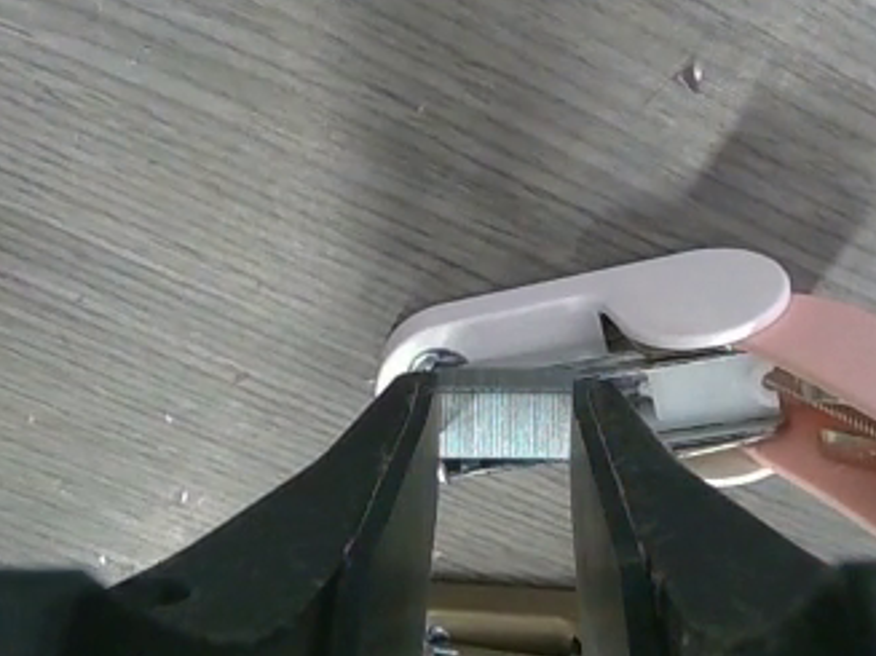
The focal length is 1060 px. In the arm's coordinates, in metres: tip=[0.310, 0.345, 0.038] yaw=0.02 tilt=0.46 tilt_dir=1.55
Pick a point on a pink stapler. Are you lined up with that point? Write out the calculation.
Pink stapler: pixel (756, 378)
Where the gripper would land: (503, 346)
Offset right in the picture ≈ 0.039 m
Offset up in the picture ≈ -0.005 m
Picture right, in the arm's axes = (cos(yaw), sin(yaw)) = (cos(0.02), sin(0.02)) = (1.000, 0.020)
Picture up, in the arm's axes = (-sin(yaw), cos(yaw)) = (-0.020, 1.000)
Move = offset right × picture right + offset up × picture up = 0.039 × (1.000, 0.020) + (-0.005) × (-0.020, 1.000) = (0.039, -0.004) m
New position = tip + move = (0.310, 0.345) + (0.039, -0.004) = (0.349, 0.341) m
Distance to move = √(0.039² + (-0.004)²) = 0.039 m
Lined up (within 0.02 m)? 0.039 ≥ 0.02, so no
